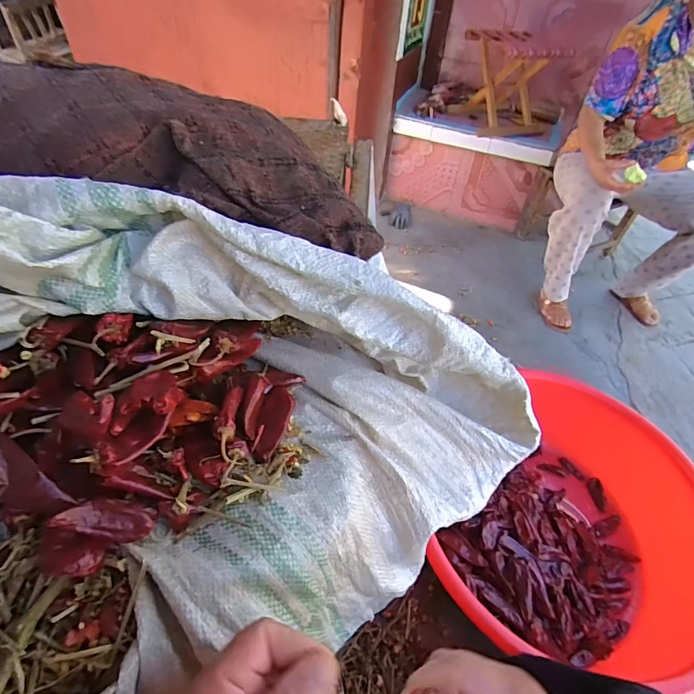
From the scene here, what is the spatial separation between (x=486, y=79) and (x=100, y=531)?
1.511 meters

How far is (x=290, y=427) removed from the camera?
0.406m

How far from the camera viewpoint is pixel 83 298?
1.125ft

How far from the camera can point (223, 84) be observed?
145.4cm

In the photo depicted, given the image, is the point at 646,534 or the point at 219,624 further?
the point at 646,534

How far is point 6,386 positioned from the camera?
326 millimetres

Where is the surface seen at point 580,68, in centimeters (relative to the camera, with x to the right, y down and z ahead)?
(69.5, -82.7, 127.1)

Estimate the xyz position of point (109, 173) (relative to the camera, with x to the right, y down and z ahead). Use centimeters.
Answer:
(-23.0, -16.8, 41.5)

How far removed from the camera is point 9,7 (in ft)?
5.099

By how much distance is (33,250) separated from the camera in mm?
295

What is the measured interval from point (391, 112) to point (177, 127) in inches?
47.25

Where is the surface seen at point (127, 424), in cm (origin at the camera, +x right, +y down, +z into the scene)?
(-16.5, 5.8, 32.1)

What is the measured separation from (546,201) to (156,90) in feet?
4.368

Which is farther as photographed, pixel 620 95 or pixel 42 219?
pixel 620 95

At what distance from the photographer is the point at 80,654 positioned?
280 millimetres

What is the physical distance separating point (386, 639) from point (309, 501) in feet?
1.862

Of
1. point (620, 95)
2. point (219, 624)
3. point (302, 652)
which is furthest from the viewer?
point (620, 95)

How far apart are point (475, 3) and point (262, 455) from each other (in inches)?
60.29

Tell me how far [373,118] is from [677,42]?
803 mm

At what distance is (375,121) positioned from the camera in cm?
142.5

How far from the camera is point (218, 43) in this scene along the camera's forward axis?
135.6 centimetres

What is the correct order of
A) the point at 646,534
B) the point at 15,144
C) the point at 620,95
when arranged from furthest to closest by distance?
the point at 620,95
the point at 646,534
the point at 15,144
